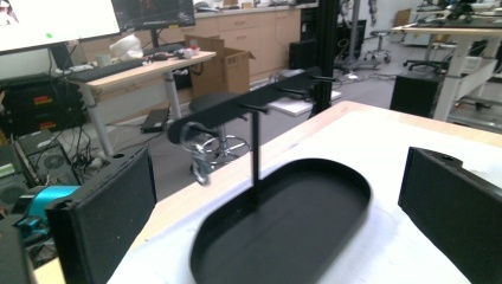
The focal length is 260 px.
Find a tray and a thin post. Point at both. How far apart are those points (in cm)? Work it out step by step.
Tray: pixel (284, 236), depth ≈ 34.5 cm
Thin post: pixel (255, 160), depth ≈ 35.6 cm
Gap in the image plane ≈ 10.9 cm
Depth gap = 35.6 − 34.5 = 1.1 cm
Distance = √(gap in the image plane² + depth gap²) = √(10.9² + 1.1²) = 11.0 cm
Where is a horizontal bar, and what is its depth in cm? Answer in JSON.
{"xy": [249, 103], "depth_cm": 29.3}
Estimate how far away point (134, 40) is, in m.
1.556
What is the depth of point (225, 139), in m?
1.592
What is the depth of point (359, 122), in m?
0.641
